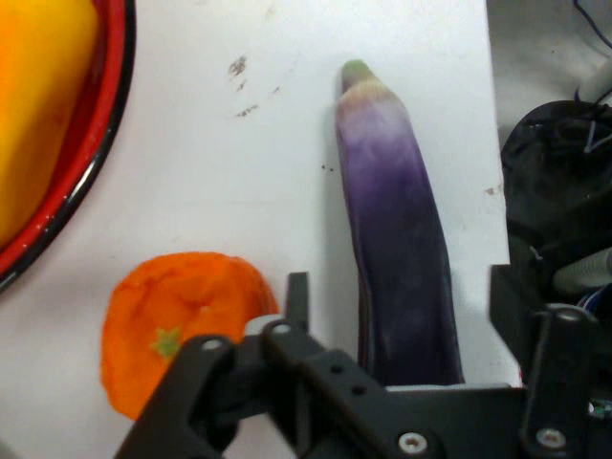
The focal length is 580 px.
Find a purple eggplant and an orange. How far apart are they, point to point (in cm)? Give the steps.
Purple eggplant: pixel (397, 249), depth ~ 20.7 cm
Orange: pixel (177, 320), depth ~ 16.0 cm
Gap in the image plane ~ 7.1 cm
Depth gap = 20.7 - 16.0 = 4.7 cm
Distance = sqrt(gap in the image plane**2 + depth gap**2) = sqrt(7.1**2 + 4.7**2) = 8.5 cm
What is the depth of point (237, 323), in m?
0.161
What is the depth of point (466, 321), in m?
0.224
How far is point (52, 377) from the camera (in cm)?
22.3
